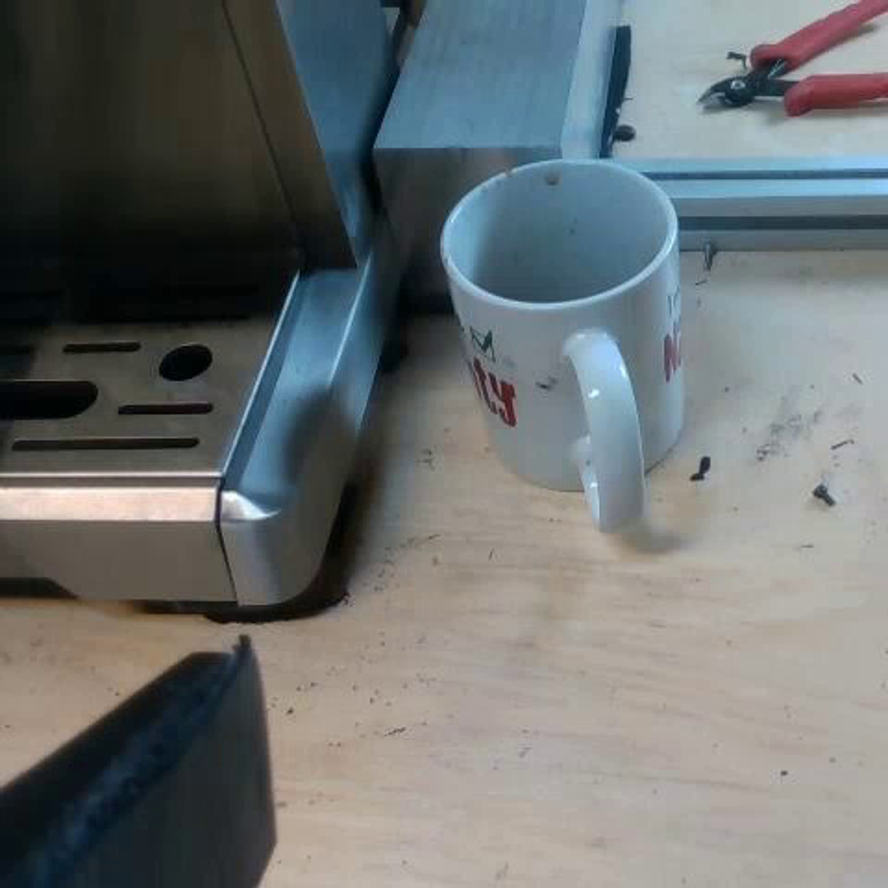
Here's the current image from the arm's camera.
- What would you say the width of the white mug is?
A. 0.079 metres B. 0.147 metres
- A
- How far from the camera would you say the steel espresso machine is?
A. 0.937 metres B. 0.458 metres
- B
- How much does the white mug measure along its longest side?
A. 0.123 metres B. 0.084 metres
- A
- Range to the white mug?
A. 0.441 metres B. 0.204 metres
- A
